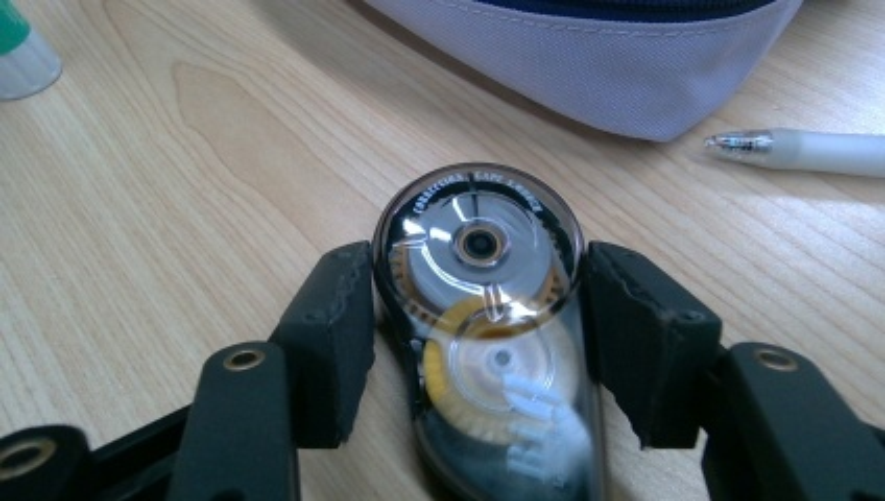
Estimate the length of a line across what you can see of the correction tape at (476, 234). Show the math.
Actual size ≈ 3.4 cm
Edges: (402, 343), (581, 326)
Apparent size = sqrt((581 - 402)^2 + (343 - 326)^2) = 180 px
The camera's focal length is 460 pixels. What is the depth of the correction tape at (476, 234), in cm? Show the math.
Distance from the camera = focal length * actual size / apparent size = 460 * 3.4 / 180 = 8.7 cm
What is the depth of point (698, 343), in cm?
6.5
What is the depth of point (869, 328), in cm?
10.9
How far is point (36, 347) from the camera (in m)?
0.11
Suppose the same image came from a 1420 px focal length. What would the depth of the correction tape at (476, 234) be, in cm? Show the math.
Distance from the camera = focal length * actual size / apparent size = 1420 * 3.4 / 180 = 26.8 cm
